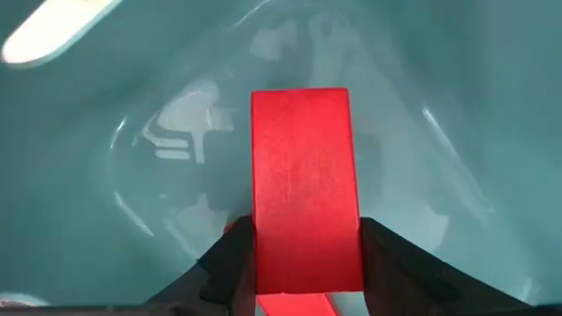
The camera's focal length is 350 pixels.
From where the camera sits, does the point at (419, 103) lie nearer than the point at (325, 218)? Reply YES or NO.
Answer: NO
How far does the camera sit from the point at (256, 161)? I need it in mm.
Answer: 99
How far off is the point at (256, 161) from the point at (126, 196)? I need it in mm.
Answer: 74
